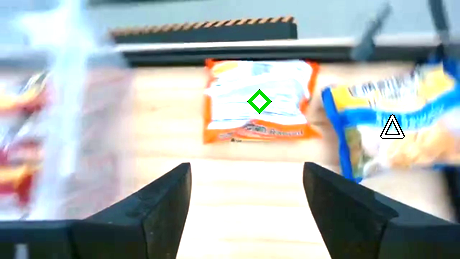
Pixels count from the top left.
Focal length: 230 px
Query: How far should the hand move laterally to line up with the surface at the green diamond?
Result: right by 2.6 centimeters
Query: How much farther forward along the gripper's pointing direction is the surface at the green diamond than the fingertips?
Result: 17.5 centimeters
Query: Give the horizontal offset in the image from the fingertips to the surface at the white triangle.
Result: right by 16.3 centimeters
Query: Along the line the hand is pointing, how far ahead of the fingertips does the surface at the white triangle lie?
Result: 13.5 centimeters
